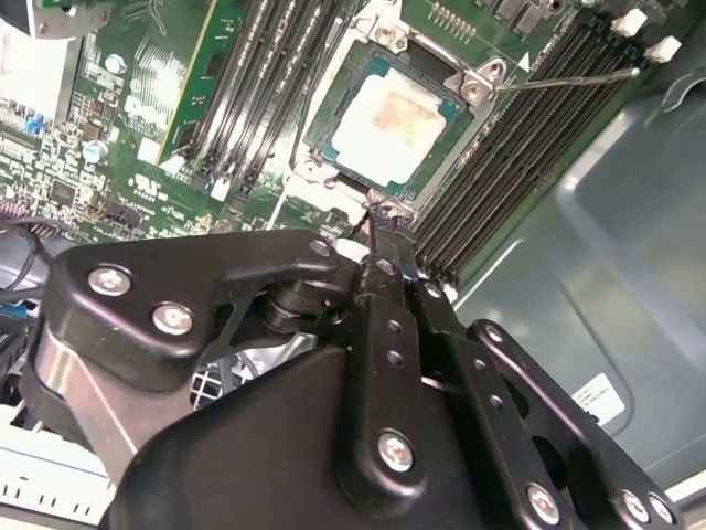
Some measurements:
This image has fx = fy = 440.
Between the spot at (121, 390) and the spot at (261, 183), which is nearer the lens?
spot at (121, 390)
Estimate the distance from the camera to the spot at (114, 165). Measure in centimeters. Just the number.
22.0
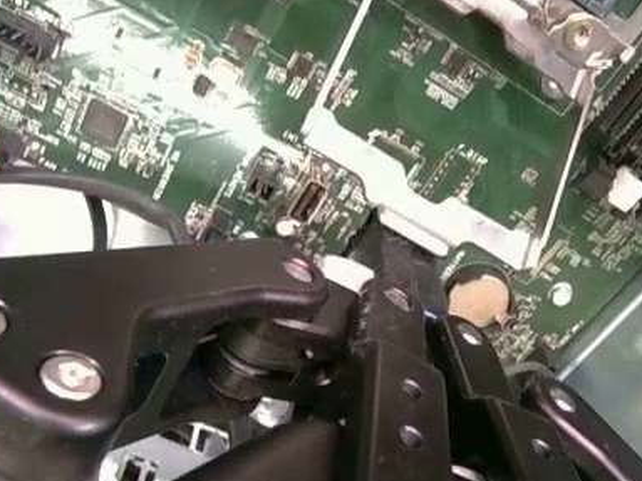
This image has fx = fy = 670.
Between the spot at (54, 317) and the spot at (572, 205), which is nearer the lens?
spot at (54, 317)
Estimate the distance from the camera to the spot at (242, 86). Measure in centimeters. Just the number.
18.4
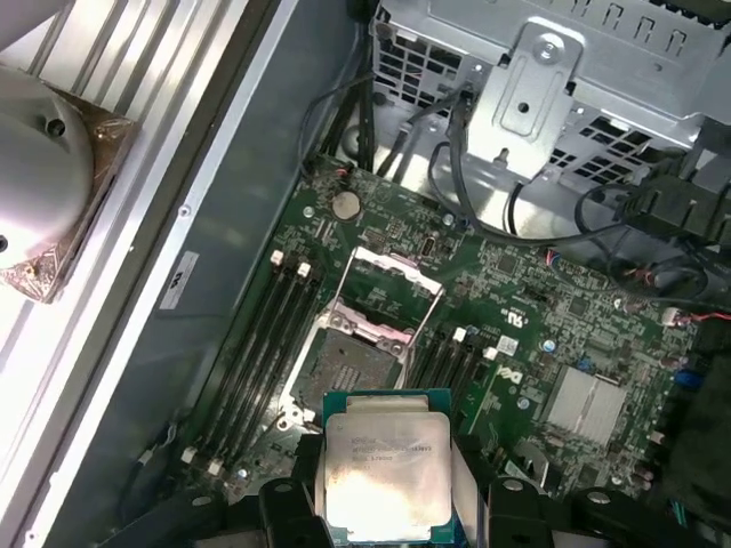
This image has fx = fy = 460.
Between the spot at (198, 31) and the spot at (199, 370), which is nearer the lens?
spot at (199, 370)
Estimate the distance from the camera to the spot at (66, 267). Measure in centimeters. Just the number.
35.1
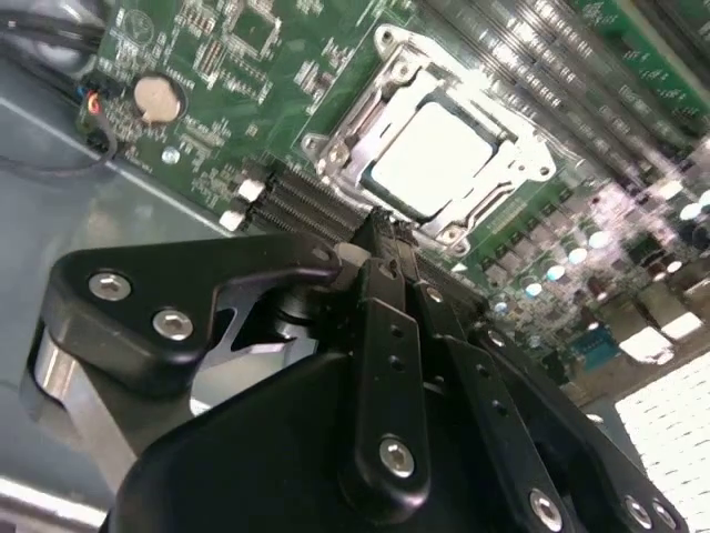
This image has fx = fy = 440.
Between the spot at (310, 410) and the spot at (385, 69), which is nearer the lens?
spot at (310, 410)
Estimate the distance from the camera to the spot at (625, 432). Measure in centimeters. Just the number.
22.8
